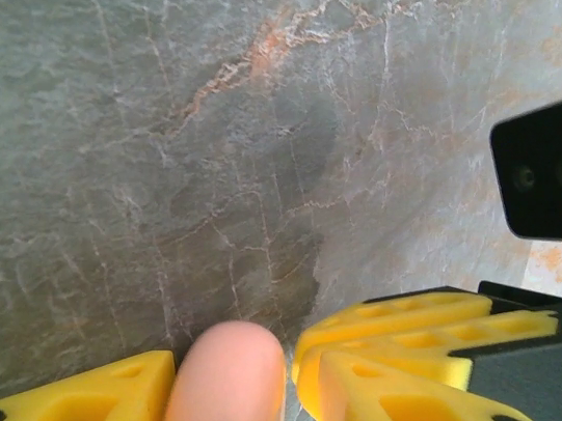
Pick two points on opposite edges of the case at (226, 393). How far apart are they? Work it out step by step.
True size ≈ 2.4 cm
Opposite edges: (171, 393), (284, 393)
Apparent size = 284 - 171 = 113 px
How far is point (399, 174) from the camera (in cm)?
17.0
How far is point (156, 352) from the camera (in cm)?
8.8
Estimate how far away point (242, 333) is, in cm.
8.8
